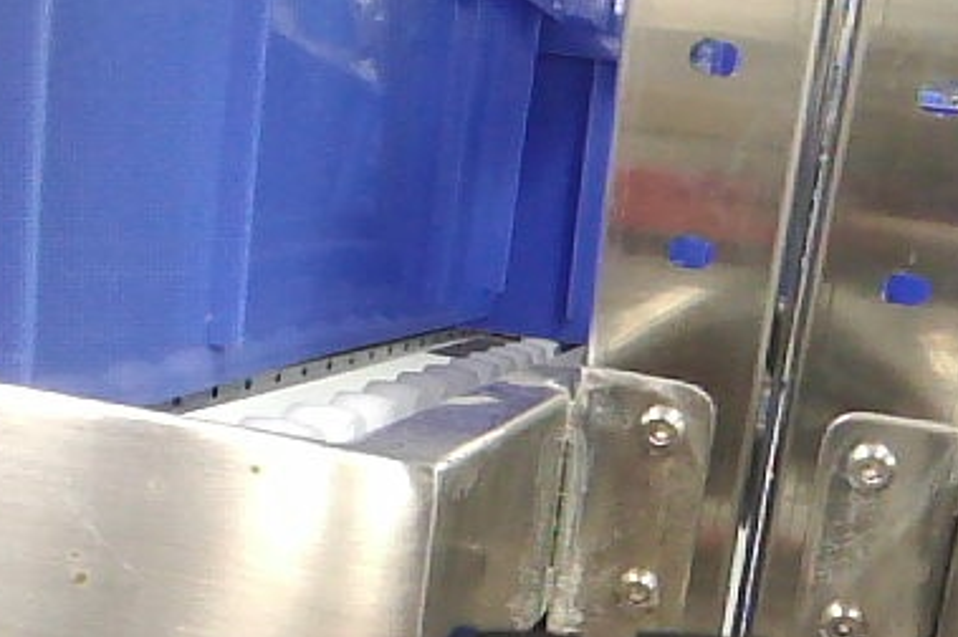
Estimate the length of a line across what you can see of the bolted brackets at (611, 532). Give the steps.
True size ≈ 3.8 cm
Edges: (563, 527), (694, 543)
Size in the image = √((694 − 563)² + (543 − 527)²) = 132 px
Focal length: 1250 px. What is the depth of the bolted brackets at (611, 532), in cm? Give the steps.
Depth = focal length × true size ÷ size in the image = 1250 × 3.8 ÷ 132 = 36.0 cm
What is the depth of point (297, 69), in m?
0.401
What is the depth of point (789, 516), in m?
0.337
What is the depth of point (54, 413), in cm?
22.3
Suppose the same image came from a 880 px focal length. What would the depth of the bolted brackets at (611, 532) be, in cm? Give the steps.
Depth = focal length × true size ÷ size in the image = 880 × 3.8 ÷ 132 = 25.3 cm
